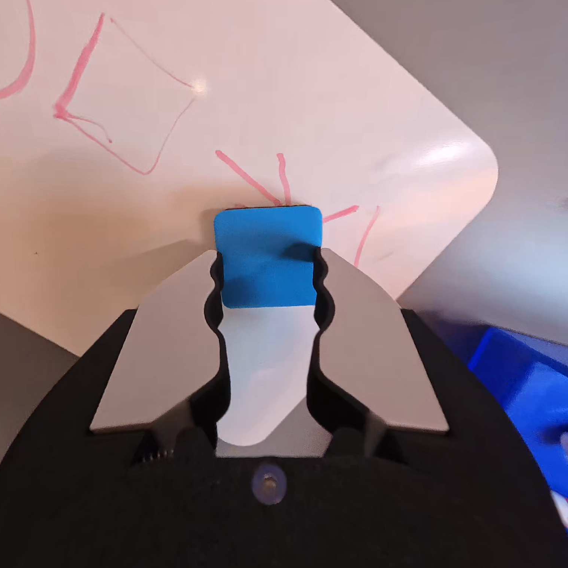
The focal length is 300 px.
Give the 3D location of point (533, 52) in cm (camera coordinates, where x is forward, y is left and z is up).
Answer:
(13.7, -11.1, 10.4)

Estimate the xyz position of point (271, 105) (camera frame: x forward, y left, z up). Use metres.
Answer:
(0.140, 0.007, 0.086)

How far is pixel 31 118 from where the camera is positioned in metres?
0.14

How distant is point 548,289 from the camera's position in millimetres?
177

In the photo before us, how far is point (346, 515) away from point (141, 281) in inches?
6.13

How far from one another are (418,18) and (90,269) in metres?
0.20

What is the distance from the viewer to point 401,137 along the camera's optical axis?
0.482 ft

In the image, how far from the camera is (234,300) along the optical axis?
14.6cm

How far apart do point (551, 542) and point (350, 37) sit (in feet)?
0.56

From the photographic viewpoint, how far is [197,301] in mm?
95

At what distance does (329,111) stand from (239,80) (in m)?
0.04

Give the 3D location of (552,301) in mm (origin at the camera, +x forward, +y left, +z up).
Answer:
(180, -151, -9)

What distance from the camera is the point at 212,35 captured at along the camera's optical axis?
0.13 m

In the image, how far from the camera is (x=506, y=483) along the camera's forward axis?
0.186 ft

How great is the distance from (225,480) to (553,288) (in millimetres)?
206

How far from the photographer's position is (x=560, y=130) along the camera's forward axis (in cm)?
14.9

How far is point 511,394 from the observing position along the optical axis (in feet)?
0.46

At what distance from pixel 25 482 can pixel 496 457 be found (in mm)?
86
